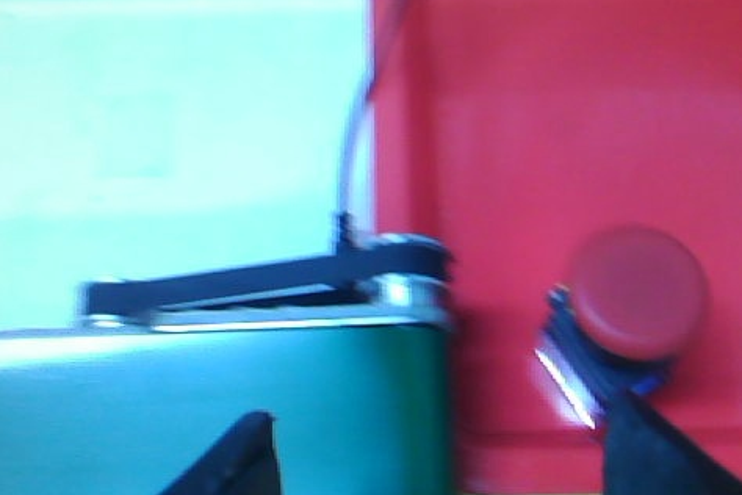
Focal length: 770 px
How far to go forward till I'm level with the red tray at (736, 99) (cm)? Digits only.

23.0

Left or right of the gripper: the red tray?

right

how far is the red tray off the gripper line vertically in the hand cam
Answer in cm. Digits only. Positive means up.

+1.7

